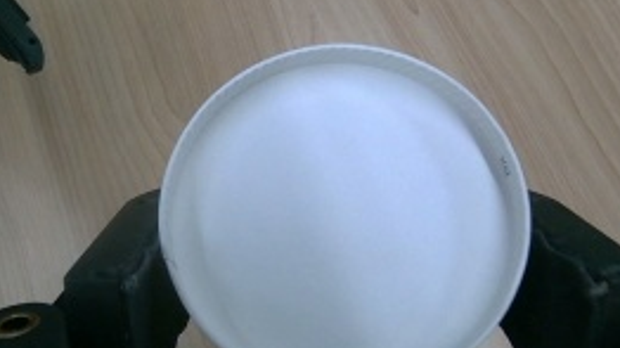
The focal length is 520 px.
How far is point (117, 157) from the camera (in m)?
0.290
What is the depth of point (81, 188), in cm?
28.6
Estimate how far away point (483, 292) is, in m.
0.071
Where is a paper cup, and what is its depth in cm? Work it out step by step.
Position in the image: (346, 200)
Edge pixels: (202, 327), (486, 114)
Apparent span = sqrt((486 - 202)^2 + (327 - 114)^2) = 355 px
Real span: about 5.0 cm
Depth = focal length * real span / apparent span = 520 * 5.0 / 355 = 7.3 cm
